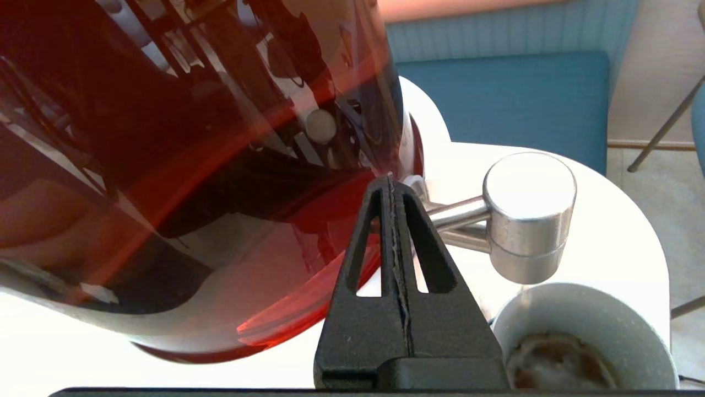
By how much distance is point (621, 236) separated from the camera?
0.348 meters

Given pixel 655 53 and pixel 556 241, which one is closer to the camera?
pixel 556 241

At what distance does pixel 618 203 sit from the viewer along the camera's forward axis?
1.198ft

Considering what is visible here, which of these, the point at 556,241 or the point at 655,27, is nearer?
the point at 556,241

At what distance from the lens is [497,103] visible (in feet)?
3.145

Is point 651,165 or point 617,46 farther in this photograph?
point 651,165

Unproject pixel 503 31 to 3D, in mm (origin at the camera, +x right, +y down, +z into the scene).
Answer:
(430, -487, 1017)

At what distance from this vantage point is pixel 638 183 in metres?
1.161

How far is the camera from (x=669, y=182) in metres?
1.130

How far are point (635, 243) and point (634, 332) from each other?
193 millimetres

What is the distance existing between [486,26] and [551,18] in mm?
164

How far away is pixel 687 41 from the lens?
90.4 cm

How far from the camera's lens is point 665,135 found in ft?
3.812

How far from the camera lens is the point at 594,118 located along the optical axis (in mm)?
850

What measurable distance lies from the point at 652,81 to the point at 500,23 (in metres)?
0.463

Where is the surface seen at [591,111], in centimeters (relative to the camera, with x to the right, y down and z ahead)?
(57.7, -22.0, 85.8)

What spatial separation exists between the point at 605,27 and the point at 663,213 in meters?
0.589
